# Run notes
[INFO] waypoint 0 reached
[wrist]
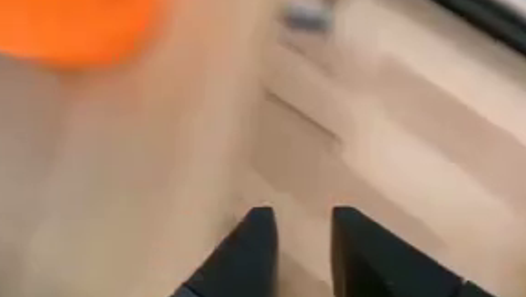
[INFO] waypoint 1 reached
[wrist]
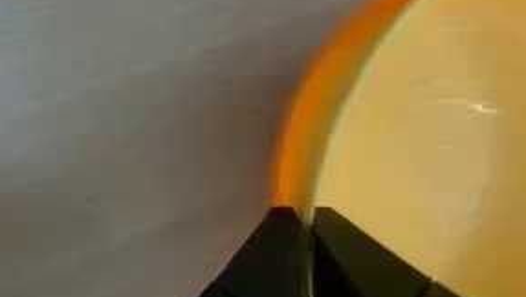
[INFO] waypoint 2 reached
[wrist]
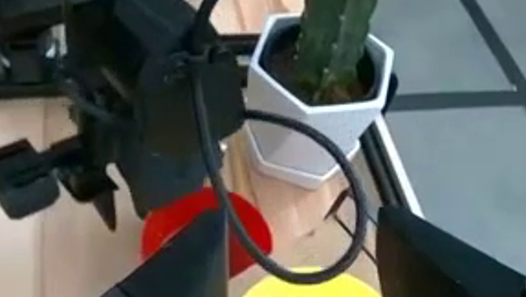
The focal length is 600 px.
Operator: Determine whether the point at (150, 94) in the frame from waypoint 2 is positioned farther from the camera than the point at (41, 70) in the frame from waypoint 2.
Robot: No
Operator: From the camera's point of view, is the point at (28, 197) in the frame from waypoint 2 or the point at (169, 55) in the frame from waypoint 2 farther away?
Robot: The point at (28, 197) in the frame from waypoint 2
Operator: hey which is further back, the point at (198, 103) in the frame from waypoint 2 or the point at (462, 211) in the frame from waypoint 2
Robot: The point at (462, 211) in the frame from waypoint 2
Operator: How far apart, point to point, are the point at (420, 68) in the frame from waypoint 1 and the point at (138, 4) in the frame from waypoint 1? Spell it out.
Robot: Eight centimetres
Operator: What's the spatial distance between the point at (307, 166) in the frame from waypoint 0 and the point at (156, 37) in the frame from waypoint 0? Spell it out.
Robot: Sixteen centimetres
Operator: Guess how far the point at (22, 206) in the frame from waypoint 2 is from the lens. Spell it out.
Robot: Thirty-seven centimetres
